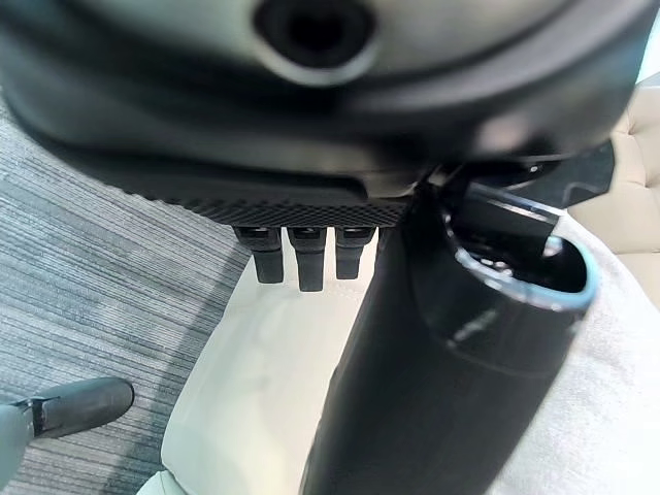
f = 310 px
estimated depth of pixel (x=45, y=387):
0.465 m
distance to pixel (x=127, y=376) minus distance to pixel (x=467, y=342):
0.448 m
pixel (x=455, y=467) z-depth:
0.081 m
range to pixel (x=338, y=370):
0.096 m
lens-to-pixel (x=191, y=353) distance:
0.567 m
